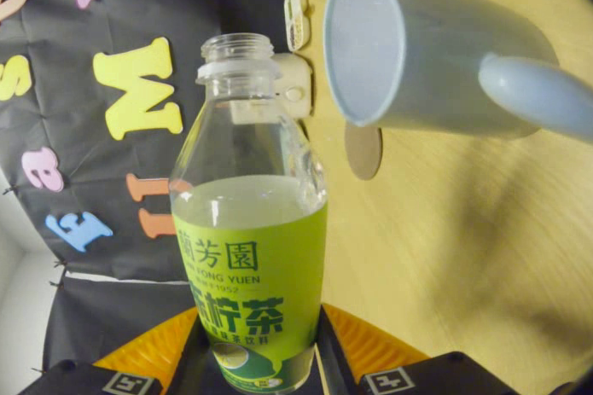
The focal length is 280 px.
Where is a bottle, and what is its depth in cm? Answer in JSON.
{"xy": [245, 182], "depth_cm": 8.4}
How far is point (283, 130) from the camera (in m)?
0.091
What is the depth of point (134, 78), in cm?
69.1
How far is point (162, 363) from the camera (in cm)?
7.5
